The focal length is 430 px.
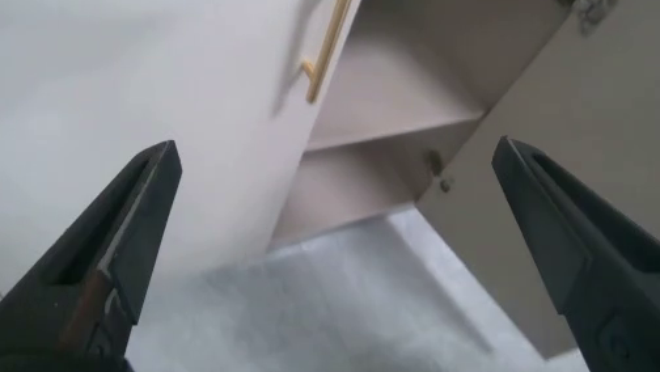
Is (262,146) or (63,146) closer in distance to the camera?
(63,146)

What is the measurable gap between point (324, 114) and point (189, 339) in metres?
0.497

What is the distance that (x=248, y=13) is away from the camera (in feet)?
1.160

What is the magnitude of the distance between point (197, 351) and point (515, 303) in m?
0.628

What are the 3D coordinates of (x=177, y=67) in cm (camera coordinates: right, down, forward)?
(-13.4, -10.4, 36.5)

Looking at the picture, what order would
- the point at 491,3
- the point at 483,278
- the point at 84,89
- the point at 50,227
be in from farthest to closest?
the point at 483,278
the point at 491,3
the point at 50,227
the point at 84,89

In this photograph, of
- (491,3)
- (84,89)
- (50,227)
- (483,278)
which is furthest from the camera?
(483,278)

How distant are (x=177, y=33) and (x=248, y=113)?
5.37 inches

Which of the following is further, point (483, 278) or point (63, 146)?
point (483, 278)

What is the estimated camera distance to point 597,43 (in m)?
0.612

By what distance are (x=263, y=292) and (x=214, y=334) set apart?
130mm

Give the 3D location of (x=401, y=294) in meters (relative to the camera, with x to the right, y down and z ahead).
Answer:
(0.161, 0.247, 1.002)

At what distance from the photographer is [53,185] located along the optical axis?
415 millimetres

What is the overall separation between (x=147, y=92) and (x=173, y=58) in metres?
0.043

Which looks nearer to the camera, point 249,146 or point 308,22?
point 308,22

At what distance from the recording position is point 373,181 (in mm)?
1004

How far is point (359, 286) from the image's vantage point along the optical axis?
97.9 centimetres

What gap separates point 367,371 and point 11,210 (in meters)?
0.707

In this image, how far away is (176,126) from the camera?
42.5cm

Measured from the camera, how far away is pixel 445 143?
0.896 m

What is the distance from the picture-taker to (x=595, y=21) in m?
0.603

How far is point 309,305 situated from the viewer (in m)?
0.916

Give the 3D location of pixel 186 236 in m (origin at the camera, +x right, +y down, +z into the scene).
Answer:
(-0.214, 0.075, 0.629)
